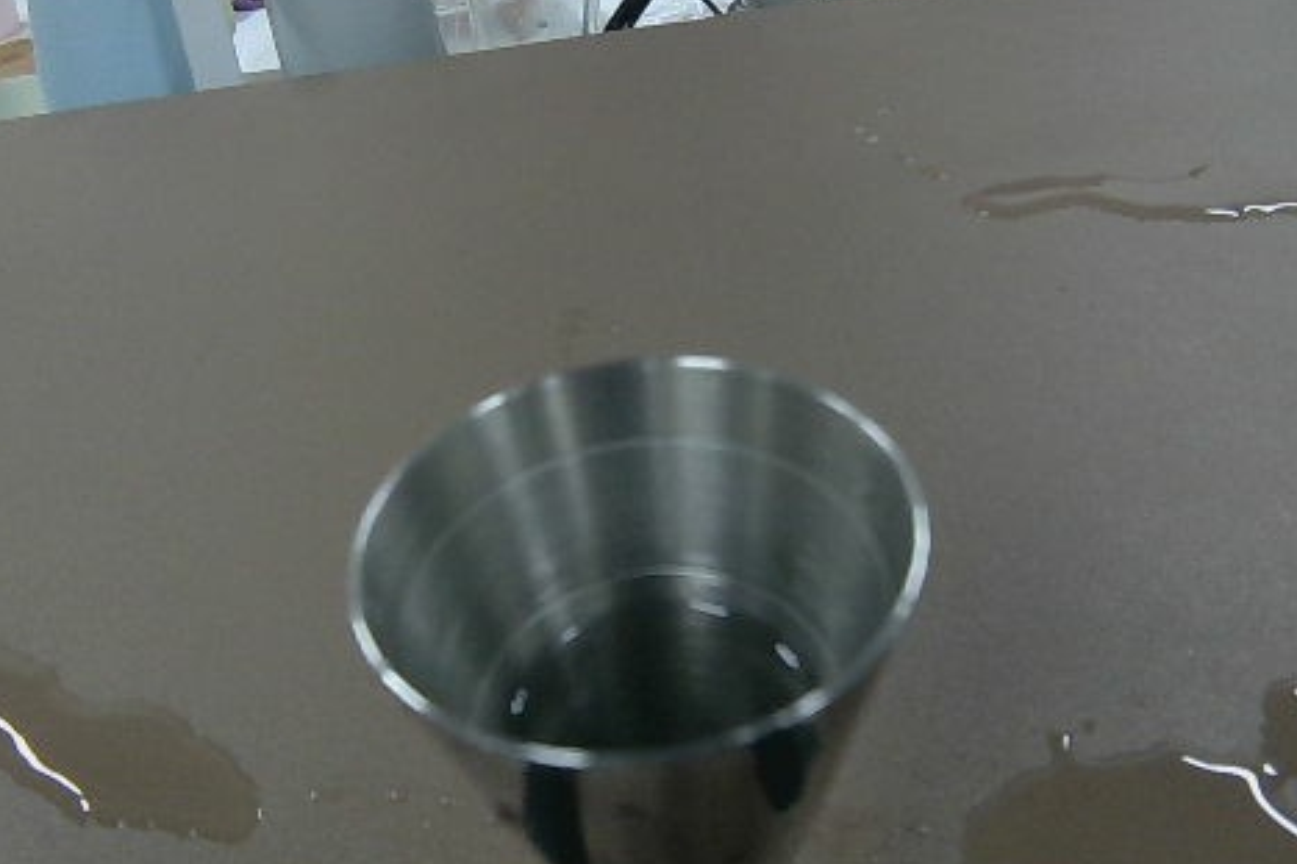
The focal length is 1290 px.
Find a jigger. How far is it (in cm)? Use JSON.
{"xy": [642, 582], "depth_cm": 13.4}
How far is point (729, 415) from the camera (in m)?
0.125
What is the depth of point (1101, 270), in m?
0.345
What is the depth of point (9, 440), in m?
0.327
